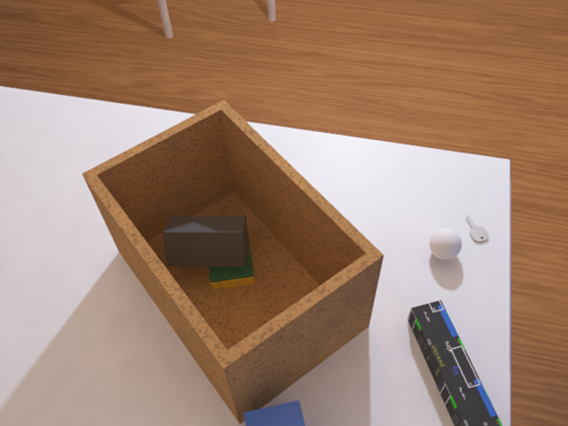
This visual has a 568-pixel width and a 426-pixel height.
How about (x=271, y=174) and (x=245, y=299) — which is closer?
(x=271, y=174)

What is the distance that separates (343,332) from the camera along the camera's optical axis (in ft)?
2.26

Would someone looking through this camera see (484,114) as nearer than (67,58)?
Yes

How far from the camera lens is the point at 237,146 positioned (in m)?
0.76

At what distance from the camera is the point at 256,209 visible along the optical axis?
82.7cm

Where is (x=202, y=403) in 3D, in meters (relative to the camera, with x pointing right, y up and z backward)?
(-0.096, -0.225, -0.687)

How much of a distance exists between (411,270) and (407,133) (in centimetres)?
106.3

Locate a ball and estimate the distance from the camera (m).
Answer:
(445, 243), 0.764 m

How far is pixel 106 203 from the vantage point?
653 millimetres

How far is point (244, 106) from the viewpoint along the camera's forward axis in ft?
6.13

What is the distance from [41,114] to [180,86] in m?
0.98

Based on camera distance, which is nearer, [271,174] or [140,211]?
[271,174]

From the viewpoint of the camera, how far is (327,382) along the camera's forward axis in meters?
0.70

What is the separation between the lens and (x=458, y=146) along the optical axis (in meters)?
1.74

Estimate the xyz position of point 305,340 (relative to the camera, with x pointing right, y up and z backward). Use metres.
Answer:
(0.023, -0.137, -0.624)

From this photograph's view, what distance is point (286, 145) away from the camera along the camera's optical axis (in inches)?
36.59

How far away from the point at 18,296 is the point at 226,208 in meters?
0.31

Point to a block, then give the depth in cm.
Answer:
(206, 241), 72.9 cm

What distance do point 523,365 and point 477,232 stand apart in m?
0.67
